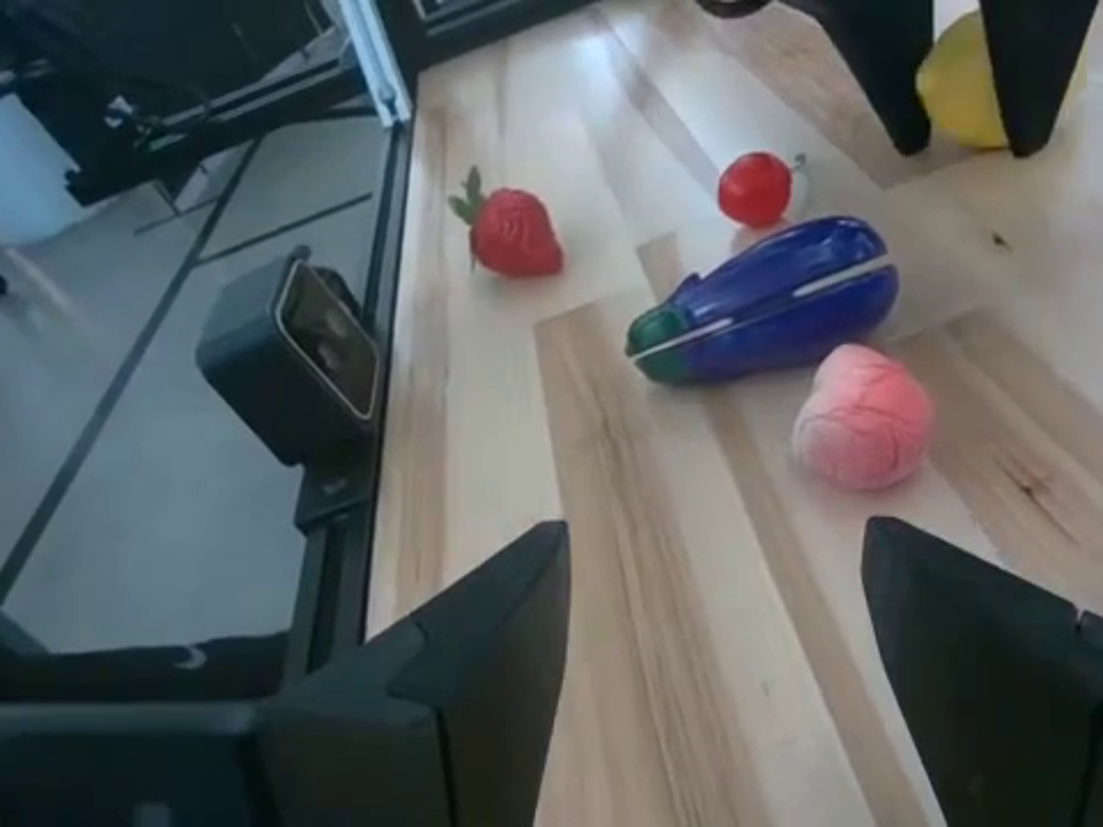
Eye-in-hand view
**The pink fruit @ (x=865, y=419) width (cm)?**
2.7 centimetres

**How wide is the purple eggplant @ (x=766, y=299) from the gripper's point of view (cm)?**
3.3 centimetres

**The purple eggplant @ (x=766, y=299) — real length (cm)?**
7.1 centimetres

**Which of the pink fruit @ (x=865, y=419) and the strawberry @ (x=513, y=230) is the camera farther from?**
The strawberry

